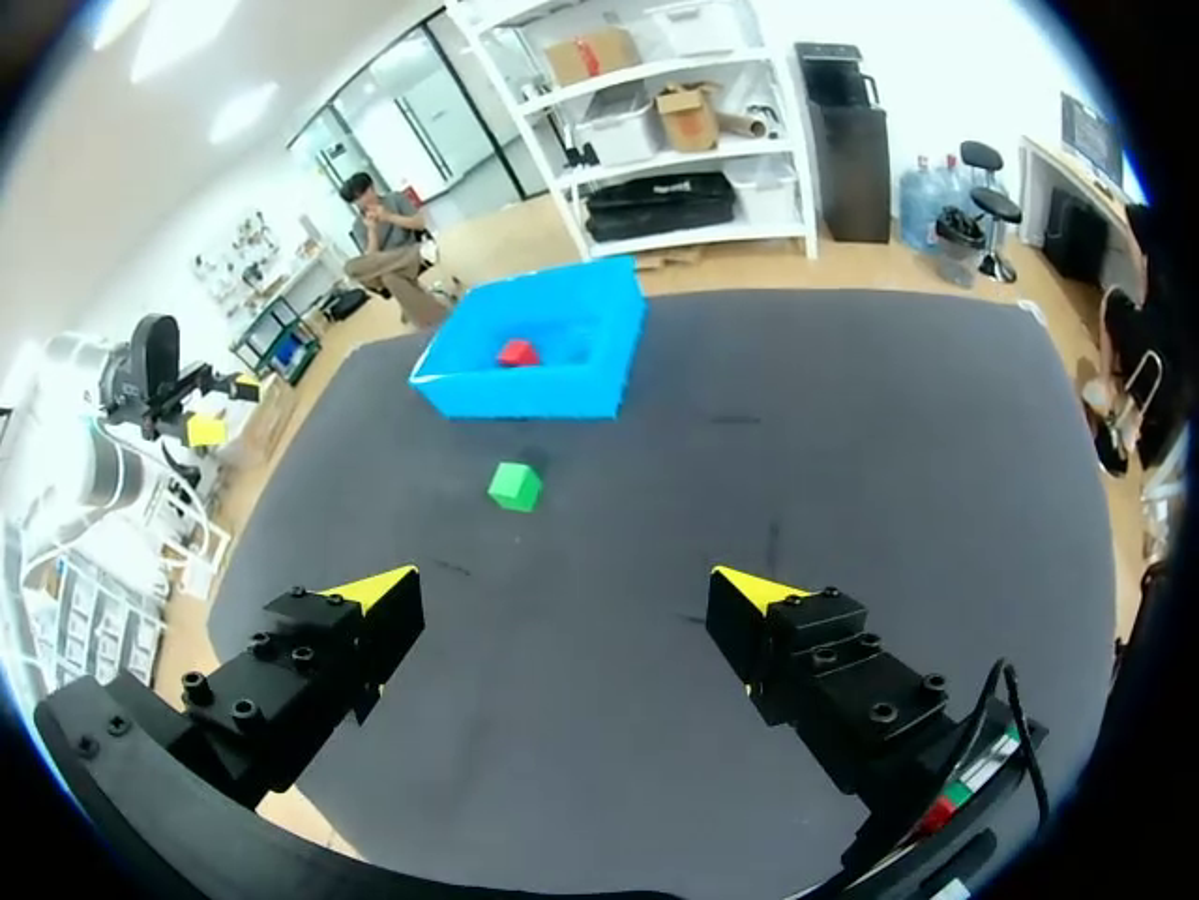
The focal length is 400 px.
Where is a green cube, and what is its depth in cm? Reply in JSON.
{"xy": [516, 484], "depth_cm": 32.2}
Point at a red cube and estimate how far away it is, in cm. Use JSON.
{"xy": [516, 349], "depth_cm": 42.2}
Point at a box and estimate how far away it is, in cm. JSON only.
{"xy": [534, 394], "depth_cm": 35.7}
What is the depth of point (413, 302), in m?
2.046
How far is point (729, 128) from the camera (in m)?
1.201
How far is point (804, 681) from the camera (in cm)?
5.6
